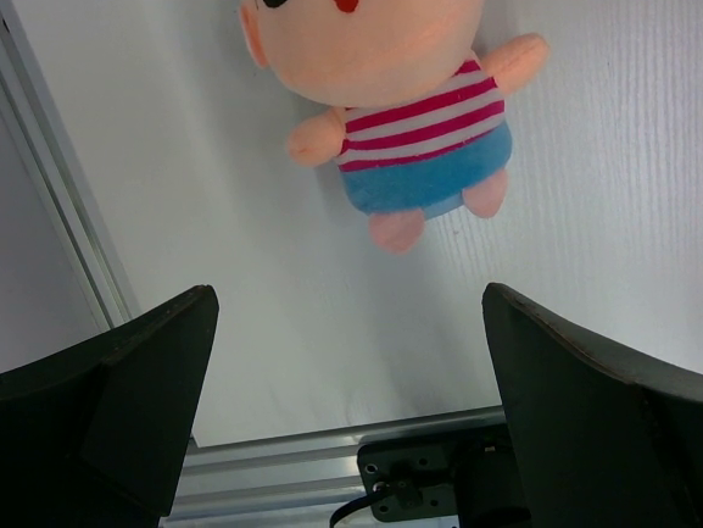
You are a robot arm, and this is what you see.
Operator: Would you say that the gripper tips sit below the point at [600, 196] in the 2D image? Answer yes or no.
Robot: Yes.
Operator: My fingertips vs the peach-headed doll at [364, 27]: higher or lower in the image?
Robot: Lower.
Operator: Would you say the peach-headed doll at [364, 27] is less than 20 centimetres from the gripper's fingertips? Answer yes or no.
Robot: Yes.
